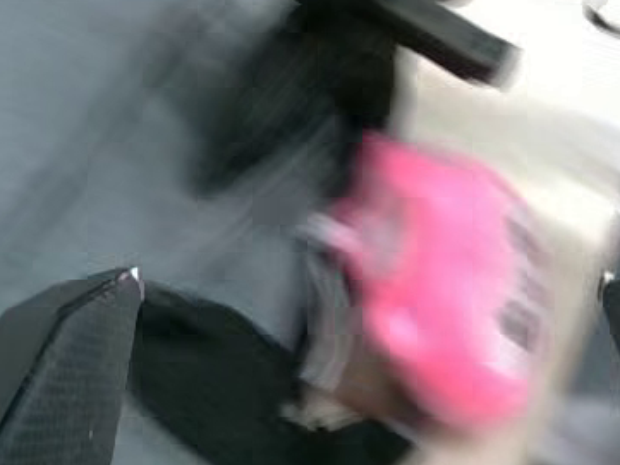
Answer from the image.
What's the spatial distance between the surface at column 91, row 206 and the surface at column 79, row 307, in centimetres? -> Looks like 17.4 cm.
What's the depth to the surface at column 79, row 307, in centimetres? -> The surface at column 79, row 307 sits about 8.0 cm away.
From where this photo was taken, how far away is the surface at column 359, row 409, in centimetres? -> Looks like 22.4 cm.
